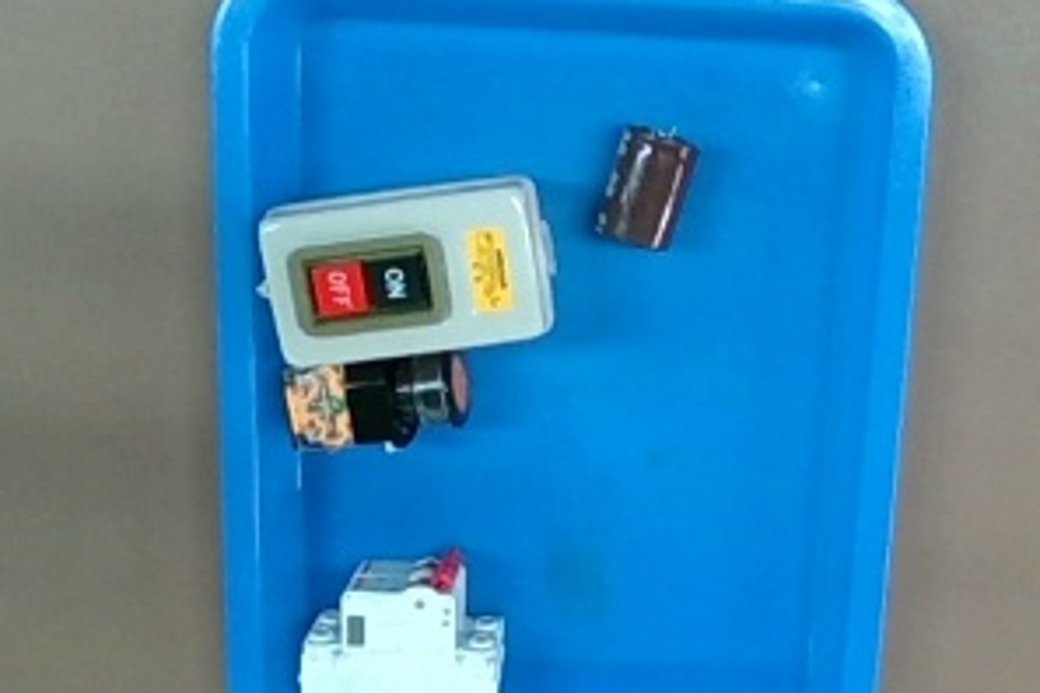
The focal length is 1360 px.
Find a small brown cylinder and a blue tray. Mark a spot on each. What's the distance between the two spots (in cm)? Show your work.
Small brown cylinder: pixel (649, 183), depth ≈ 51.0 cm
Blue tray: pixel (663, 491), depth ≈ 56.5 cm
Difference across the image ≈ 12.0 cm
Depth difference = 56.5 - 51.0 = 5.5 cm
Straight-line distance = √(difference across the image² + depth difference²) = √(12.0² + 5.5²) = 13.2 cm
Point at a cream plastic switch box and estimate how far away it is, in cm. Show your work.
Position in the image: (421, 271)
Opposite edges: (264, 290), (552, 254)
Apparent span = √((552 - 264)² + (290 - 254)²) = 290 px
Physical span ≈ 10.4 cm
Depth = focal length · physical span / apparent span = 1360 · 10.4 / 290 = 48.8 cm
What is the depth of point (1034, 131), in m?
0.529
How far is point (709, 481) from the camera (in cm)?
56.3
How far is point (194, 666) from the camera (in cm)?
58.2
